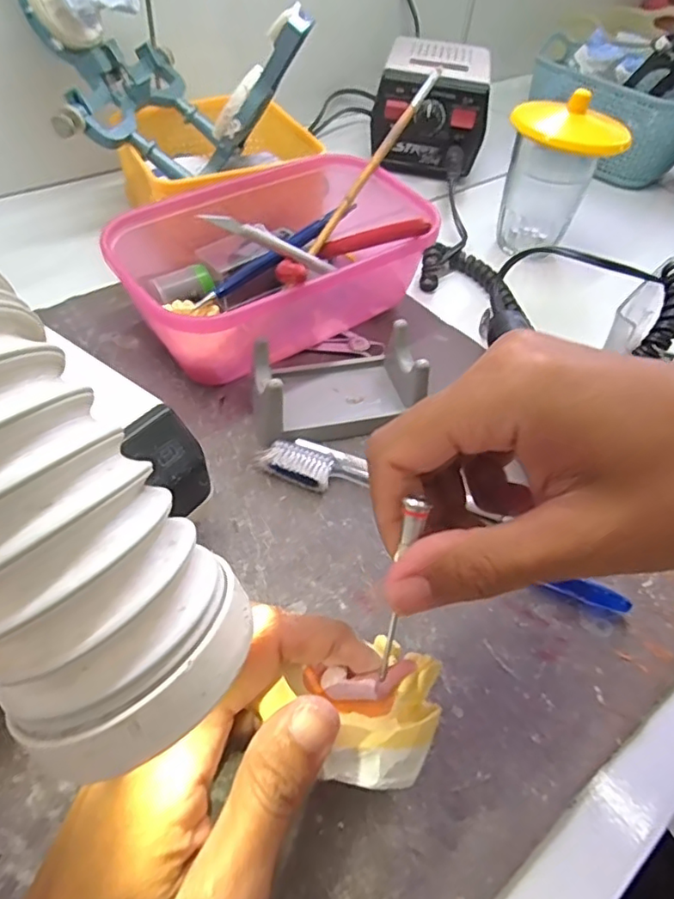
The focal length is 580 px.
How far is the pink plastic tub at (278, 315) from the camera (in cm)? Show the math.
Edge pixels: (139, 314), (420, 194)
Actual size ≈ 19.9 cm
Size in pixels = √((420 - 139)² + (314 - 194)²) = 306 px
Depth = focal length × actual size / size in pixels = 580 × 19.9 / 306 = 37.7 cm
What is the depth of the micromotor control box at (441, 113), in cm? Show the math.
Edge pixels: (431, 40), (431, 178)
Actual size ≈ 13.1 cm
Size in pixels = 178 - 40 = 138 px
Depth = focal length × actual size / size in pixels = 580 × 13.1 / 138 = 55.1 cm
